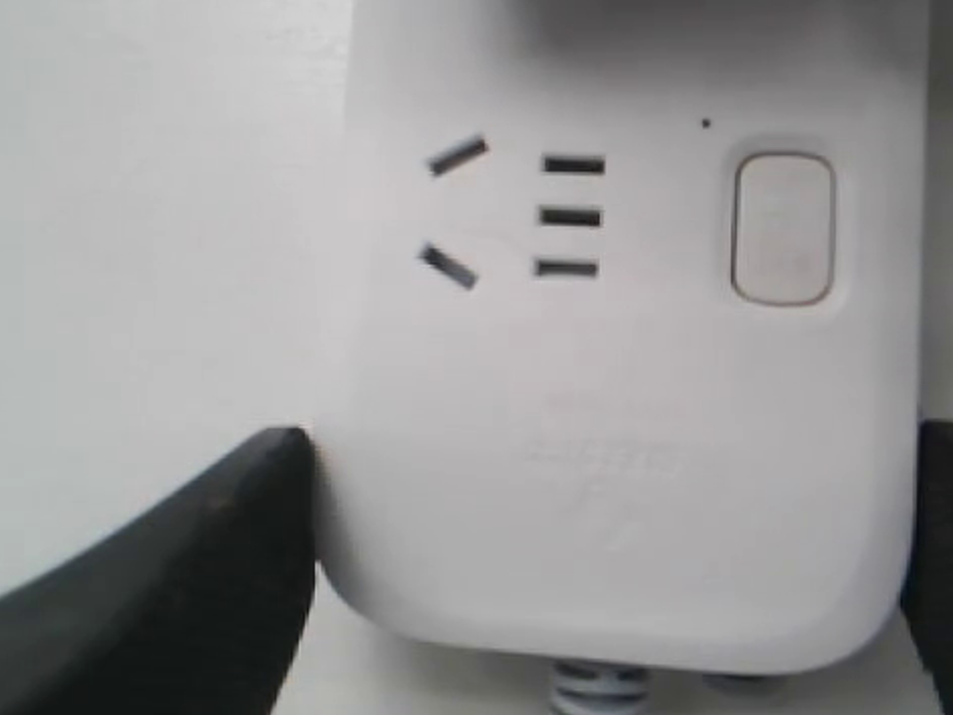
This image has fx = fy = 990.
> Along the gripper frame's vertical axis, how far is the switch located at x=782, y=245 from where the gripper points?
3.5 cm up
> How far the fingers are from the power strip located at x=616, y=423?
roughly 1.7 cm
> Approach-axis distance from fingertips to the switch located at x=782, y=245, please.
roughly 0.6 cm
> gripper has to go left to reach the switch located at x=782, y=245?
no
